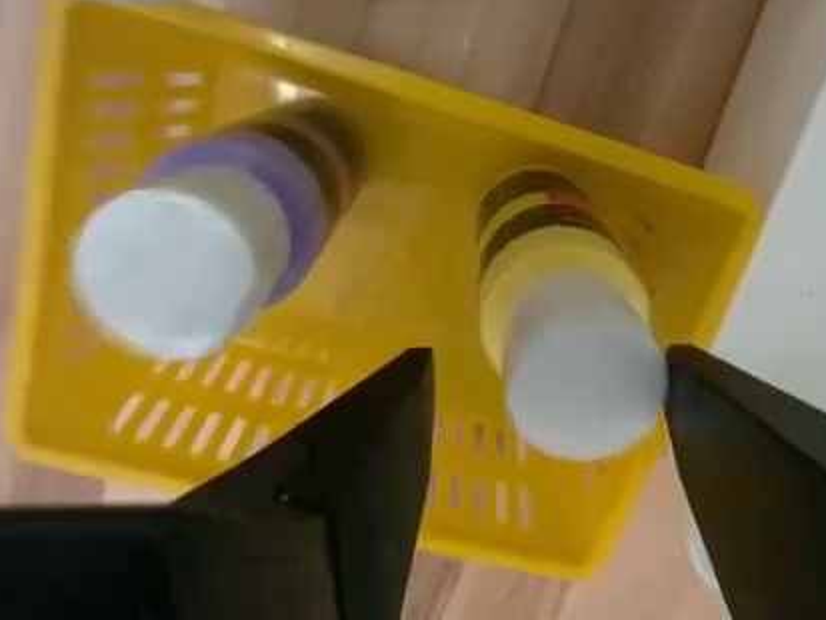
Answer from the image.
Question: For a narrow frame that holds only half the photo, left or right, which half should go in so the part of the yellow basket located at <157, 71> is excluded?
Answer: Right

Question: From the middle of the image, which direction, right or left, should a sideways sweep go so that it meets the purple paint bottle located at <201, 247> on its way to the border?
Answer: Left

